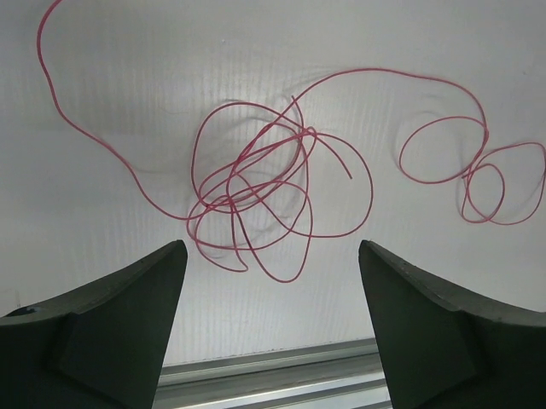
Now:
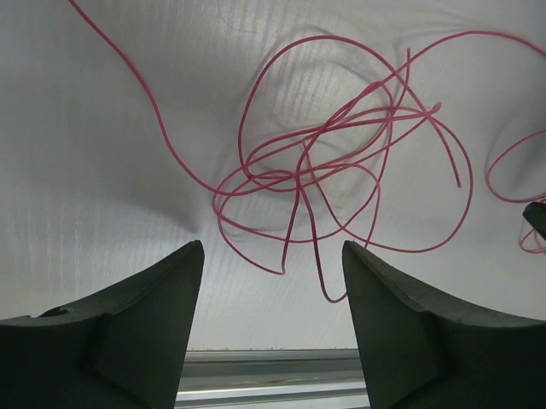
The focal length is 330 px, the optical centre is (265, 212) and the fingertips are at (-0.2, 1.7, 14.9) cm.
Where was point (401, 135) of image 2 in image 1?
[308, 153]
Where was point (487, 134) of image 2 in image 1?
[383, 136]
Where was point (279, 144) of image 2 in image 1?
[223, 179]
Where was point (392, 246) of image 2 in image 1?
[327, 235]
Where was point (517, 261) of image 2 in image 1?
[461, 232]
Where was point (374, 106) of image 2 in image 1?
[284, 137]
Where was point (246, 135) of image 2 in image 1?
[198, 178]
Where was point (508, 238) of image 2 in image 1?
[446, 213]
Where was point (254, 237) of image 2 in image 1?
[226, 252]
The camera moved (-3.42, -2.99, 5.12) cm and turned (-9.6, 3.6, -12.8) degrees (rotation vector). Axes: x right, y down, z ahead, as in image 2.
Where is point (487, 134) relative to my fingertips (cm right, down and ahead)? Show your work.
Same point in image 1: (383, 136)
Lens distortion: small
With the camera's turn undone = (383, 136) rotated by (9.6, -3.6, 12.8) degrees = (386, 105)
Shift in x = 386 - 487 = -101 px
Pixels from centre = 386 - 265 = 121 px
Depth = (focal length * move right - pixels from centre * move ahead) / shift = (330 * (-3.42) - 121 * 5.12) / (-101) = (-1128.6 - 619.52) / (-101) = -1748.12 / (-101) = 17.3 cm
Right of the camera: about 12.1 cm
Down from the camera: about -4.2 cm
Offset = (right, down, depth) - fingertips = (12.1, -4.2, 17.3) - (-0.2, 1.7, 14.9) = (12.3, -5.9, 2.4) cm
Between the fingers? no
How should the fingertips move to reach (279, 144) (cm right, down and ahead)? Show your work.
Same point in image 1: (223, 179)
Lens distortion: small
With the camera's turn undone = (223, 179) rotated by (9.6, -3.6, 12.8) degrees = (215, 110)
Shift in x = 215 - 279 = -64 px
Pixels from centre = 215 - 265 = -50 px
Depth = (focal length * move right - pixels from centre * move ahead) / shift = (330 * (-3.42) - (-50) * 5.12) / (-64) = (-1128.6 - (-256)) / (-64) = -872.6 / (-64) = 13.6 cm
Right of the camera = (x - centre x) * depth / focal length = (279 - 265) * 13.6 / 330 = 0.6 cm
Down from the camera = (y - centre y) * depth / focal length = (144 - 212) * 13.6 / 330 = -2.8 cm
Offset = (right, down, depth) - fingertips = (0.6, -2.8, 13.6) - (-0.2, 1.7, 14.9) = (0.8, -4.5, -1.3) cm
Between the fingers? no
